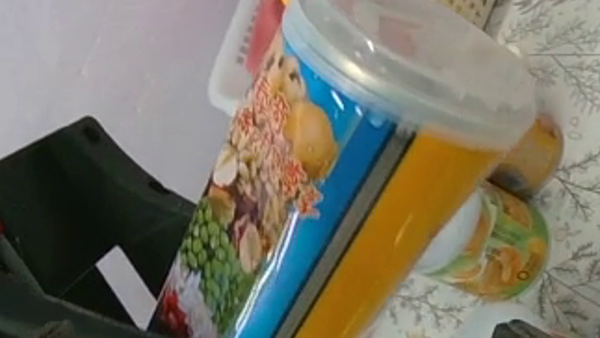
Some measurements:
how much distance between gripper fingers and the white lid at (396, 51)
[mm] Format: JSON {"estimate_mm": 65}
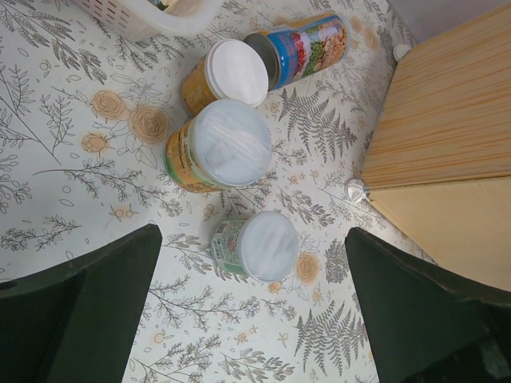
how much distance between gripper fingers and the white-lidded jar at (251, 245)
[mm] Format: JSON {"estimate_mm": 137}
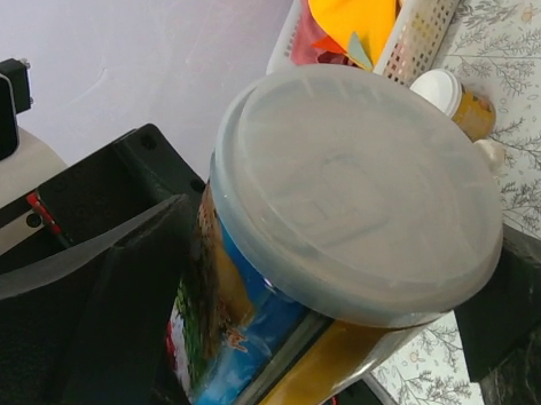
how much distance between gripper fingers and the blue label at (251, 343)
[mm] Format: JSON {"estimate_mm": 59}
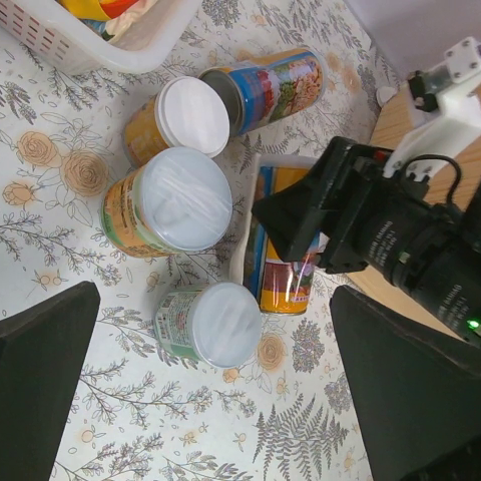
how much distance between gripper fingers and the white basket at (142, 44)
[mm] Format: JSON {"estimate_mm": 192}
